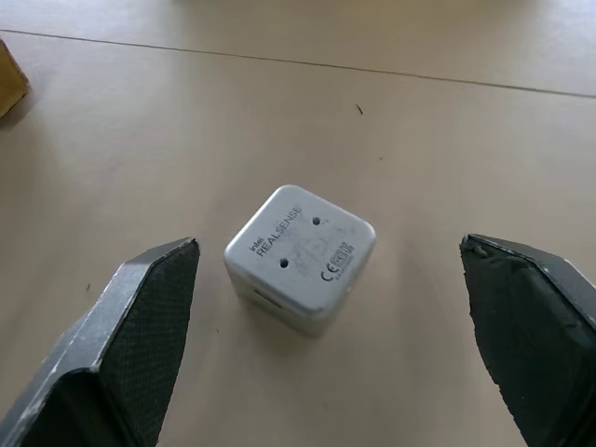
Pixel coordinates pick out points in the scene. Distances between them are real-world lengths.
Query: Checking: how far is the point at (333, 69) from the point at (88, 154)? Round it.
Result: Measured point to point, the point at (333, 69) and the point at (88, 154) are 15 centimeters apart.
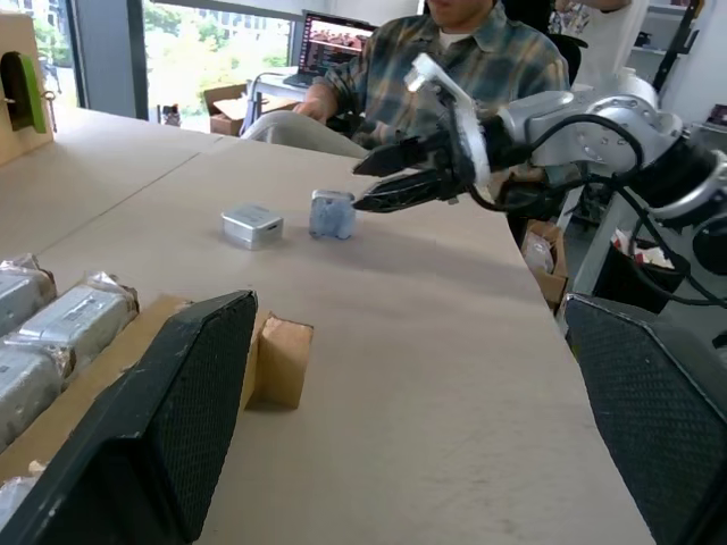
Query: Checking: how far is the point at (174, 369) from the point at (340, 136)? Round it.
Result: Measured point to point, the point at (174, 369) and the point at (340, 136) are 78 centimeters apart.
